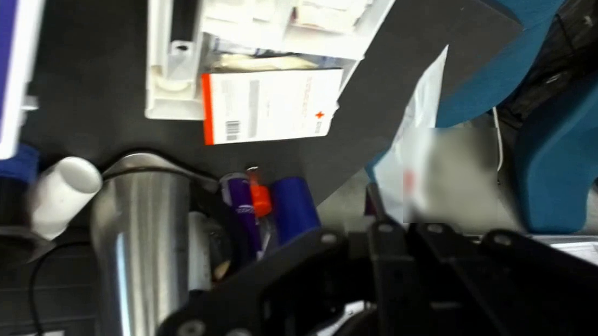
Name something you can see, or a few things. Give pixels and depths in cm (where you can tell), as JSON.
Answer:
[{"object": "box", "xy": [156, 36], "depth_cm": 34.0}, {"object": "packet", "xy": [422, 101]}]

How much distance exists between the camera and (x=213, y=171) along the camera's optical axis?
59.4 cm

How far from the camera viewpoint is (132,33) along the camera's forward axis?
37.0 cm

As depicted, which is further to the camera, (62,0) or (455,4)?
(455,4)

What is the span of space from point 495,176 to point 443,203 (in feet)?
1.143

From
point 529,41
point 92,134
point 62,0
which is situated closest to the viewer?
point 62,0

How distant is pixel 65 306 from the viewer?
596 millimetres

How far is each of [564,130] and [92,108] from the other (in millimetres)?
1538

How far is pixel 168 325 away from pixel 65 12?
13.67 inches

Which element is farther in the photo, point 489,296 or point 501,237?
point 501,237

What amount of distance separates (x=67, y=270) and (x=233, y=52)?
456 millimetres

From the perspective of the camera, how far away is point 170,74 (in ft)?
1.223

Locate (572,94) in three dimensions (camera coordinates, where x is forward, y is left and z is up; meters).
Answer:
(1.394, -0.988, 0.267)

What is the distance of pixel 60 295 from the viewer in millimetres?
598

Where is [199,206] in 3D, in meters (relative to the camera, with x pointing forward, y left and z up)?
(0.546, 0.134, -0.052)

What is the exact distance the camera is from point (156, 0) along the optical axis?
311mm

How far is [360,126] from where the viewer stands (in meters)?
0.569

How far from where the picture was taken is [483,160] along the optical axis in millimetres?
1820
